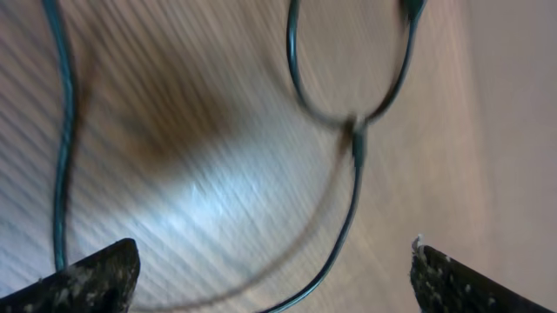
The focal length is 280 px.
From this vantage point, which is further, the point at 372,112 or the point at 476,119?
the point at 476,119

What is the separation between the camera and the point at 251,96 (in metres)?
0.163

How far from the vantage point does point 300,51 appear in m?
0.172

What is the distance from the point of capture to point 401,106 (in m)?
0.228

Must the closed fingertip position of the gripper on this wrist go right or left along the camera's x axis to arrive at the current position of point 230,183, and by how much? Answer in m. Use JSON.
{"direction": "left", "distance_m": 0.028}

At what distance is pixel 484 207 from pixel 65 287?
400 mm

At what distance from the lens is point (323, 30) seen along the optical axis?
0.178 m

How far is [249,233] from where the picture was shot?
180 mm

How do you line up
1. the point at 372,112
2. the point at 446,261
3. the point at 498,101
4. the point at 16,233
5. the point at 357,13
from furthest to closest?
the point at 498,101
the point at 372,112
the point at 357,13
the point at 16,233
the point at 446,261

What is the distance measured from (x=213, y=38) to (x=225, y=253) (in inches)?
4.90

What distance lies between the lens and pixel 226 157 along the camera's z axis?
0.163 metres

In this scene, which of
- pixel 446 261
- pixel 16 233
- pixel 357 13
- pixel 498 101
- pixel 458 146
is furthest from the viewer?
pixel 498 101

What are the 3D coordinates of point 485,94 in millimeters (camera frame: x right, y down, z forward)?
(209, -64, 284)

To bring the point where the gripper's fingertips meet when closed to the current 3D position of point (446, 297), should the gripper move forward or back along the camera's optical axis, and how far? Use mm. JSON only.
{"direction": "back", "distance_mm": 18}

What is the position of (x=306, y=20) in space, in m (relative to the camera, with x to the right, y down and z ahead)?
(0.016, -0.083, 0.171)

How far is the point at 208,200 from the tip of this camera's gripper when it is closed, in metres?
0.078

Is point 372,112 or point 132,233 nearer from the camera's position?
point 132,233

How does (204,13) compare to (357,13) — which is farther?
(357,13)

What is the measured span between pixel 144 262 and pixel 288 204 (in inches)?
3.61

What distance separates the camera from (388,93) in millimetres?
217

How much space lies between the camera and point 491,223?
345 mm

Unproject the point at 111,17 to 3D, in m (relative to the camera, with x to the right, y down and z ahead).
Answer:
(-0.074, -0.061, 0.123)

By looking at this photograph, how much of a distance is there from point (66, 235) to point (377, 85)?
0.210 meters

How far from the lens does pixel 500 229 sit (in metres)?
0.356

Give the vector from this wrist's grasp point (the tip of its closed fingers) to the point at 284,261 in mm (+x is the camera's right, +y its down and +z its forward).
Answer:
(4, 40, 104)

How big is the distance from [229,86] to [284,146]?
2.00 inches

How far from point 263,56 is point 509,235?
40.5 centimetres
